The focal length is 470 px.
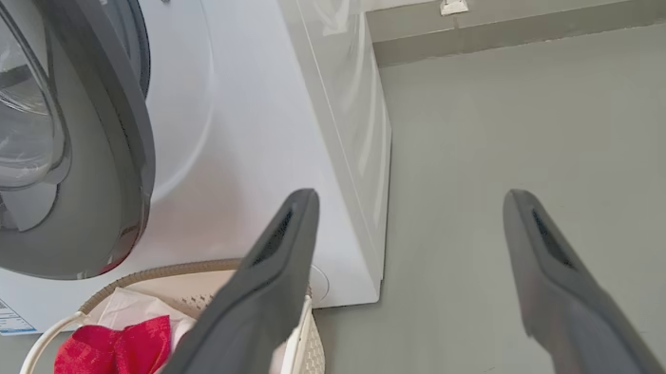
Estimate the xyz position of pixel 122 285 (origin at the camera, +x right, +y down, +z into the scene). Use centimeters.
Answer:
(-26.2, 12.2, 62.9)

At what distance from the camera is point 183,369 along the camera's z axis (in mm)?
70

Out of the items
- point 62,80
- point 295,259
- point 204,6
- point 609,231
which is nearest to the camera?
point 295,259

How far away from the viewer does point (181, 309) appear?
0.65 metres

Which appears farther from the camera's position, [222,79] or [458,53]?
[458,53]

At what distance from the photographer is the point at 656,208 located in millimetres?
649

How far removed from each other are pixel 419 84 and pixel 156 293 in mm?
781

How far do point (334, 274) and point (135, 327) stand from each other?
242 millimetres

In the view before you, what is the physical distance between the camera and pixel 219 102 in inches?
18.19

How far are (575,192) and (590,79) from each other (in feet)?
1.28

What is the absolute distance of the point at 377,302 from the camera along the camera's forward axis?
66.7 centimetres

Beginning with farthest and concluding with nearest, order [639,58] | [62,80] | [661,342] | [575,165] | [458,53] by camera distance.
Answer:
[458,53] → [639,58] → [575,165] → [661,342] → [62,80]

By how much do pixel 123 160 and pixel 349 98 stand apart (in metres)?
0.31

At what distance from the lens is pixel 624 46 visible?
104.0 centimetres

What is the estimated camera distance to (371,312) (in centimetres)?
65.5

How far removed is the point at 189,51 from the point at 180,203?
0.18m

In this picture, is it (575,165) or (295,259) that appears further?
(575,165)

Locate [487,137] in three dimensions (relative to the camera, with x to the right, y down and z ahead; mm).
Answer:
(307, -100, 902)

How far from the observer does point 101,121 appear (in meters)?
0.34

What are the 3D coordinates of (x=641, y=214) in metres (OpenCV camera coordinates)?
(0.461, 0.042, 0.649)

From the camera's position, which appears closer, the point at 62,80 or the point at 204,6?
the point at 62,80

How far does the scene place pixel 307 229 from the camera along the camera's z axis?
10.0cm
